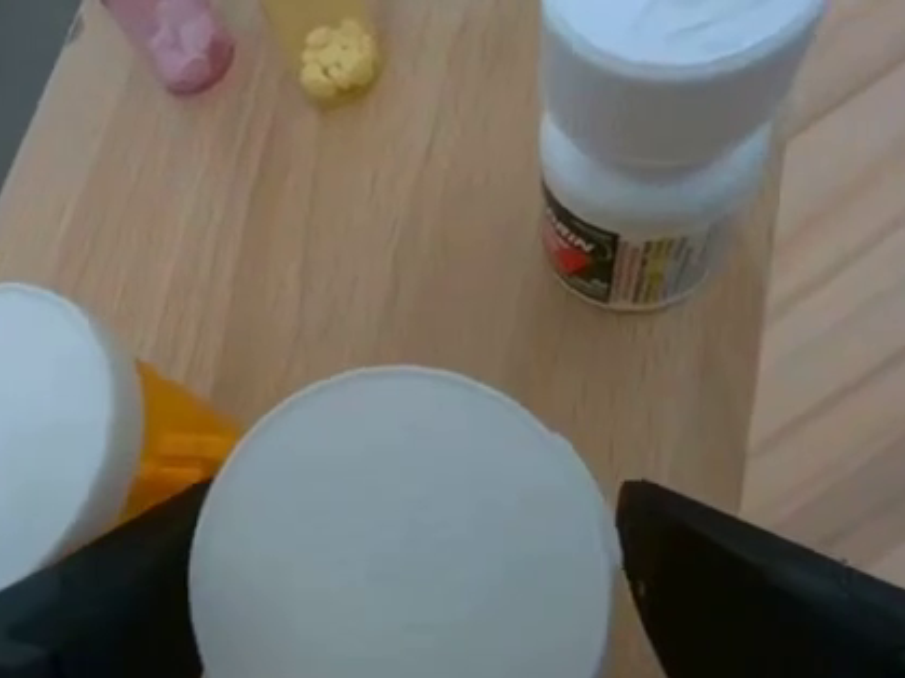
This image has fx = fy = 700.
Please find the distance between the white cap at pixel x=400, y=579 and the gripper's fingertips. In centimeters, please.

4 centimeters

